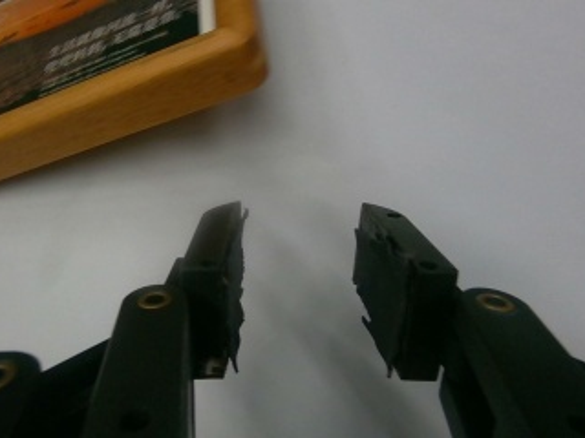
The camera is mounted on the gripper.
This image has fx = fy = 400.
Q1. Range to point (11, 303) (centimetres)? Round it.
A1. around 14 centimetres

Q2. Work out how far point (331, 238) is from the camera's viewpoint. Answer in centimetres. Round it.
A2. around 15 centimetres

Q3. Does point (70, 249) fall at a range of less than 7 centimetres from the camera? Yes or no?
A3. no

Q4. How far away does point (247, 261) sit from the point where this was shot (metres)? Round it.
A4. around 0.15 metres

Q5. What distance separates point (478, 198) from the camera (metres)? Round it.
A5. around 0.16 metres

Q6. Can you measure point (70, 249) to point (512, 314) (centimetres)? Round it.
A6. around 15 centimetres

